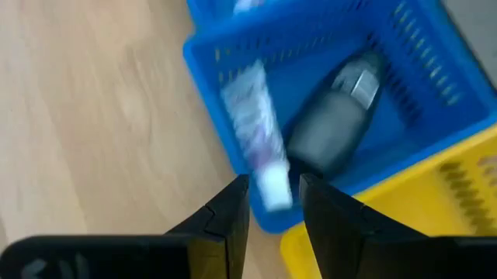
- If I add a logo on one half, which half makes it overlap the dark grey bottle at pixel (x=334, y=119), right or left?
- Right.
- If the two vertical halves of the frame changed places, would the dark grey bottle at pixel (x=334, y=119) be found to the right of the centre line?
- No.
